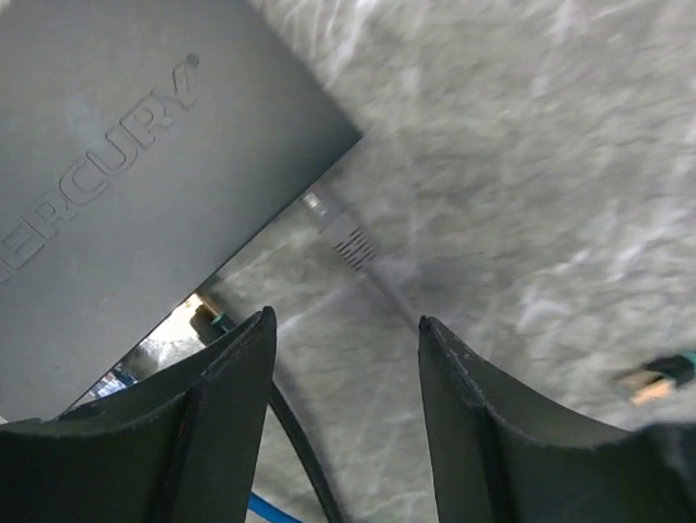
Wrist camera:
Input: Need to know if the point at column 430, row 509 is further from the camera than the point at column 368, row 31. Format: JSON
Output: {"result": true}
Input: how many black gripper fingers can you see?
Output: two
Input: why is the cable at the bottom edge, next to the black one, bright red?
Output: it's actually blue, not red.
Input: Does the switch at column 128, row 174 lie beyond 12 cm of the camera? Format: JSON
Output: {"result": true}
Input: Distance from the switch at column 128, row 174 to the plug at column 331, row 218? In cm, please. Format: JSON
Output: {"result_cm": 7.0}
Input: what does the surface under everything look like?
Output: it's a mottled grey with lighter, whitish streaks, a bit like marble or stone.
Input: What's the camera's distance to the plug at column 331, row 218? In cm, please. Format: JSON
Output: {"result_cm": 18.3}
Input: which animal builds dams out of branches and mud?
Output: beavers build dams out of branches and mud.
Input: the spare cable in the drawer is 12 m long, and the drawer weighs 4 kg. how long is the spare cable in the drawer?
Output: the spare cable is 12 m long.
